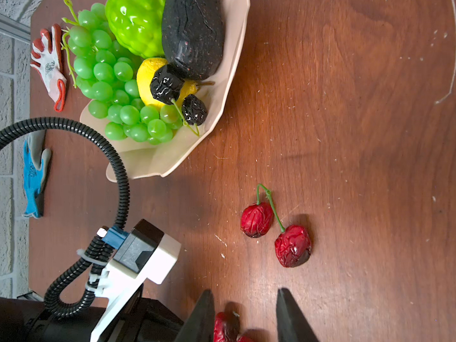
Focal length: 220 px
<question>A point further along the ray from the red cherry at [292, 243] past the dark avocado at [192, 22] lies on which side of the dark avocado, left or right?</question>
<answer>left</answer>
<question>Seen from the camera, which direction should I sweep my arm to get from the red cherry at [292, 243] over to the dark avocado: right or left?</question>
<answer>left</answer>
<question>If the next step is backing off from the bumpy lime-green ball, which way, right or left in the camera image, should the gripper head?</question>
<answer>right</answer>
<question>Would you be wrong to say the bumpy lime-green ball is in neither the centre nor the left of the picture?</question>
<answer>yes</answer>
<question>If fog creeps into the image from the bottom edge, which of the yellow fruit at [152, 65] or the red cherry at [292, 243] is swallowed first?</question>
<answer>the red cherry</answer>
